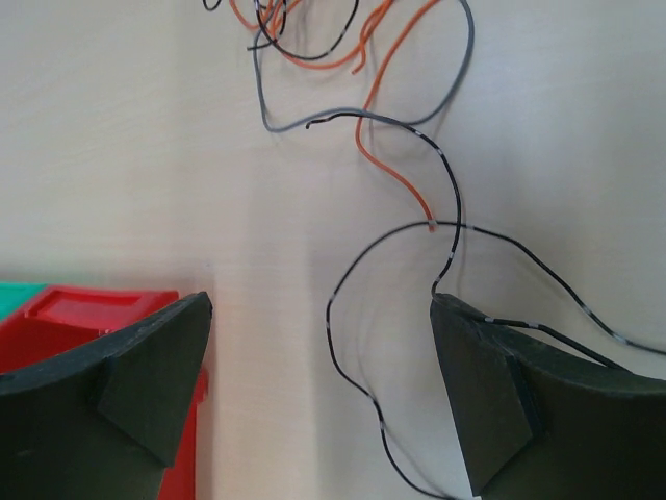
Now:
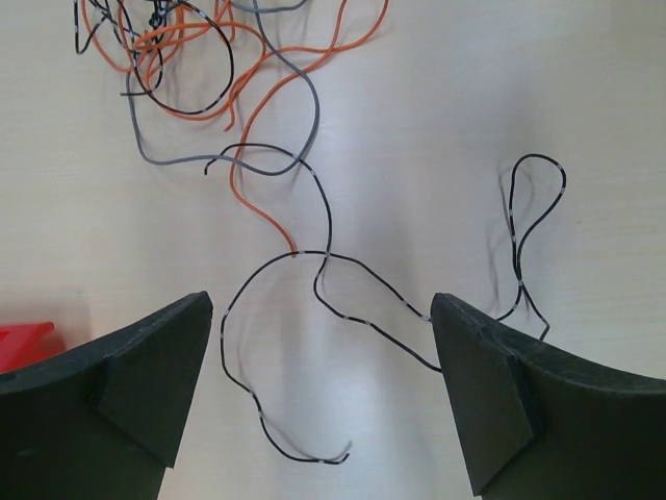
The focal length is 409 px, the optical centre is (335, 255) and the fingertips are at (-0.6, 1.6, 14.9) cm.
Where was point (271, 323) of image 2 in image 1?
[397, 310]
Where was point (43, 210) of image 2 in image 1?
[180, 183]
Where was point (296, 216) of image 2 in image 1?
[435, 176]
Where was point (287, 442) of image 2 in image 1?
[413, 467]
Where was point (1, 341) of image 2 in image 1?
[132, 305]
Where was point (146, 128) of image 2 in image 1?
[271, 89]
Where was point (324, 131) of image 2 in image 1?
[480, 62]
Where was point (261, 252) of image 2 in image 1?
[388, 222]
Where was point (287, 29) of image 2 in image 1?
out of view
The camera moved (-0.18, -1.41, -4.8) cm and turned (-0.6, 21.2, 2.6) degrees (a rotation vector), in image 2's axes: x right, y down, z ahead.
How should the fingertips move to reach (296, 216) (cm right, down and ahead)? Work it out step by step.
Match in image 1: (435, 176)
Lens distortion: small
Corrected for the turn = (435, 176) rotated by (0.6, -21.2, -2.6) degrees = (278, 172)
Parallax in y = 172 - 216 = -44 px
Pixels from centre = 172 - 255 = -83 px
Depth = (focal length * move down - pixels from centre * move ahead) / parallax = (409 * (-1.41) - (-83) * (-4.8)) / (-44) = (-576.69 - 398.4) / (-44) = -975.09 / (-44) = 22.2 cm
Right of the camera = (x - centre x) * depth / focal length = (296 - 335) * 22.2 / 409 = -2.1 cm
Down from the camera = (y - centre y) * depth / focal length = (216 - 255) * 22.2 / 409 = -2.1 cm
From the fingertips = (right, down, depth) - fingertips = (-2.1, -2.1, 22.2) - (-0.6, 1.6, 14.9) = (-1.5, -3.7, 7.3) cm
Between the fingers? no
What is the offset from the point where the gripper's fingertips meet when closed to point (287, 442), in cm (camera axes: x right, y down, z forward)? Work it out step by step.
Match in image 1: (413, 467)
Lens distortion: small
Corrected for the turn = (413, 467) rotated by (0.6, -21.2, -2.6) degrees = (269, 460)
Parallax in x = 269 - 287 = -18 px
Pixels from centre = 269 - 335 = -66 px
Depth = (focal length * move right - pixels from centre * move ahead) / parallax = (409 * (-0.18) - (-66) * (-4.8)) / (-18) = (-73.62 - 316.8) / (-18) = -390.42 / (-18) = 21.7 cm
Right of the camera = (x - centre x) * depth / focal length = (287 - 335) * 21.7 / 409 = -2.5 cm
Down from the camera = (y - centre y) * depth / focal length = (442 - 255) * 21.7 / 409 = 9.9 cm
From the fingertips = (right, down, depth) - fingertips = (-2.5, 9.9, 21.7) - (-0.6, 1.6, 14.9) = (-1.9, 8.3, 6.8) cm
Between the fingers? no
